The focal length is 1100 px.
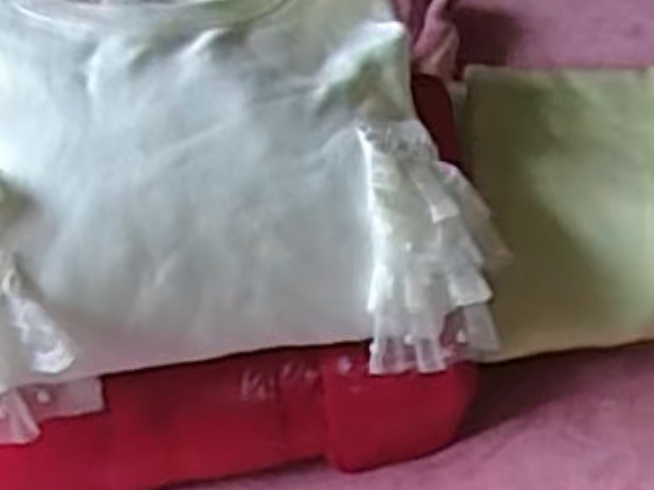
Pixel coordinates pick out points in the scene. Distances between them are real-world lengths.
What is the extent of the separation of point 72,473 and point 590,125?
41.1cm

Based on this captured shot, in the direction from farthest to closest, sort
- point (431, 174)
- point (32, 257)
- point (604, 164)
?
point (604, 164) → point (431, 174) → point (32, 257)

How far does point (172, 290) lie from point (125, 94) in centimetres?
11.4

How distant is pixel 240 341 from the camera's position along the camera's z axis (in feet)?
1.947

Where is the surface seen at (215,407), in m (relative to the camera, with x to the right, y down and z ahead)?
(-0.065, 0.094, 0.635)

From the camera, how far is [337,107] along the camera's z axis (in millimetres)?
644

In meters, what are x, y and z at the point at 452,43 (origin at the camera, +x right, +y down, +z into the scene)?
(0.103, -0.165, 0.920)

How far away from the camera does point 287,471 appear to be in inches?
27.11

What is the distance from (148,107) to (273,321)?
13.4cm

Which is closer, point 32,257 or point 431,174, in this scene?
point 32,257

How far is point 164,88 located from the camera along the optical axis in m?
0.619

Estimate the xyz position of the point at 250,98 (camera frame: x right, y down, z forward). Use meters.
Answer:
(-0.043, -0.082, 0.628)

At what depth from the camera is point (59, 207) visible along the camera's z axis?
0.572 metres

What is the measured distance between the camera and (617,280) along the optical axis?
26.48 inches

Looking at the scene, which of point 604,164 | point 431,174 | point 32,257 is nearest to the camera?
point 32,257

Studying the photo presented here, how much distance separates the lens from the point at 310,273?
0.597 m

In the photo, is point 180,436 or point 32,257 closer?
point 32,257

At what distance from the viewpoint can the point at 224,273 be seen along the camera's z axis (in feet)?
1.923

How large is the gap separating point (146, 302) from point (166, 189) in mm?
60

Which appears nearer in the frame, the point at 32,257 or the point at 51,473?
the point at 32,257

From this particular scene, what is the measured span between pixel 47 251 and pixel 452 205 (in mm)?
219

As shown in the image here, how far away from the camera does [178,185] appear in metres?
0.585

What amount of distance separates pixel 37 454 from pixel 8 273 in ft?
0.405
